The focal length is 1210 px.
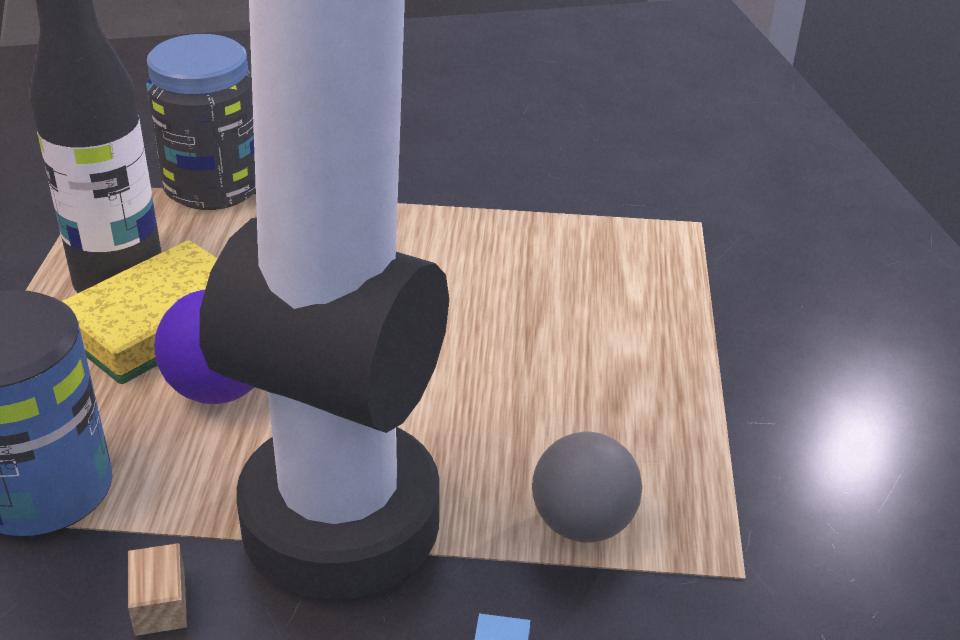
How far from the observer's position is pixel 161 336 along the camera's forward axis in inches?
26.58

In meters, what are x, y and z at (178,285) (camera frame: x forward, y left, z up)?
(0.753, 0.188, 0.022)

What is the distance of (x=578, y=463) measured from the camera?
60.0 centimetres

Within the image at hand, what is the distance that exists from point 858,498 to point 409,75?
22.05 inches

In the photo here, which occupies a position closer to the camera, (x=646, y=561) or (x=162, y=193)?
(x=646, y=561)

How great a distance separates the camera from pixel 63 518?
0.620m

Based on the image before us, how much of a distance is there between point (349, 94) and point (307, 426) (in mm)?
165

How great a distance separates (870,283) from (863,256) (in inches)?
1.26

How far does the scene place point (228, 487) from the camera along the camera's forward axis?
2.149ft

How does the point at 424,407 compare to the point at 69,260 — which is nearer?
the point at 424,407

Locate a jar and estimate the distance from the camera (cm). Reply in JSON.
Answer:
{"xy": [203, 120], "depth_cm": 81.7}

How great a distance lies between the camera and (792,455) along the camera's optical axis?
68.7 centimetres

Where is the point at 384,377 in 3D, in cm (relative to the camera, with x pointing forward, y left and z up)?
(51.8, 4.1, -2.5)

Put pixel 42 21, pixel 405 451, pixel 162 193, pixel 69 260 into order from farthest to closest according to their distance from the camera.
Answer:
pixel 162 193, pixel 69 260, pixel 42 21, pixel 405 451

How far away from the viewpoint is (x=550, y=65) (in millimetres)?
1066

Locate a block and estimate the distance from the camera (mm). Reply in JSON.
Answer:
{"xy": [156, 589], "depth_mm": 572}

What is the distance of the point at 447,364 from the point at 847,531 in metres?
0.252

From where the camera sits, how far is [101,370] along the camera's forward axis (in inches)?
28.66

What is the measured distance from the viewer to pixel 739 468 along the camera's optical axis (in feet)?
2.225
